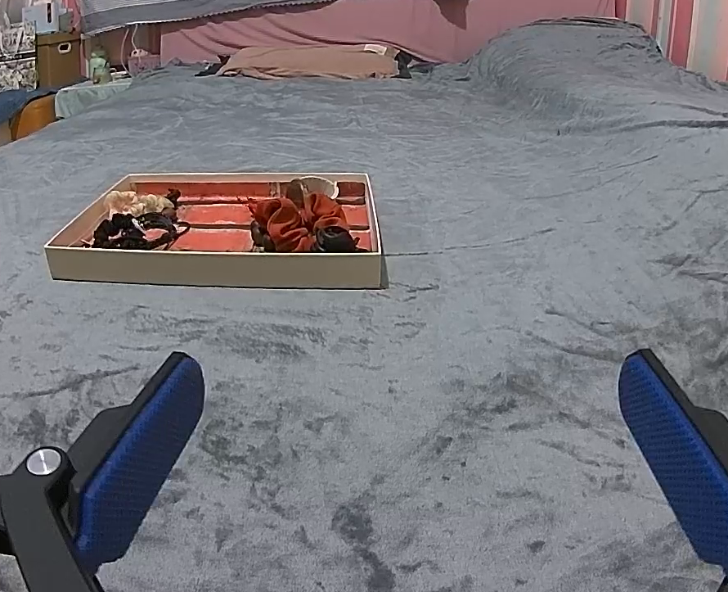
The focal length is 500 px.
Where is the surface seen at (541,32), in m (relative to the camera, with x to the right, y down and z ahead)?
(0.640, -0.940, 1.572)

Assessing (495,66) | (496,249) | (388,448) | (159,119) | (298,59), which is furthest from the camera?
(298,59)

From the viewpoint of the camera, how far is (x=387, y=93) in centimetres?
135.9

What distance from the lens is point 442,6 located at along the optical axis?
70.54 inches

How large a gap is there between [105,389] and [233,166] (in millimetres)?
518

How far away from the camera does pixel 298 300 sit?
0.433 metres

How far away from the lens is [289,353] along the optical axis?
1.220 ft

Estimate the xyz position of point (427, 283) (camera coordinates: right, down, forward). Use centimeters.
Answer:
(5.8, -1.1, 46.4)

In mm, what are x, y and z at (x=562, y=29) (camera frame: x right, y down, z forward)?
(724, -959, 1568)

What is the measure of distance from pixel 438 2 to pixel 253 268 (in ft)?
5.953

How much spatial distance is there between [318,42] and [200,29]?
0.525 m

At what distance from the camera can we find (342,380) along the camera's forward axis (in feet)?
1.148

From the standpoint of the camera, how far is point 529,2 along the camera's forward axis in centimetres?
175.9

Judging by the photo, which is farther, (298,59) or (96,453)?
(298,59)

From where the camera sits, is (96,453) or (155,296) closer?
(96,453)

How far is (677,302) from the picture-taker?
39.3cm

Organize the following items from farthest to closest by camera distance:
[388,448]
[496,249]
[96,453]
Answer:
[496,249], [388,448], [96,453]

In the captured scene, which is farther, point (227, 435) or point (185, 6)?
point (185, 6)

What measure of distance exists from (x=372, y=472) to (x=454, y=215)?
39.8cm

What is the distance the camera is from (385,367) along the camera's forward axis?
36.2cm

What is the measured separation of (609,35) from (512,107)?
2.413 feet

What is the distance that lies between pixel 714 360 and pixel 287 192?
1.606 ft

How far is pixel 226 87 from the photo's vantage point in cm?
141.4
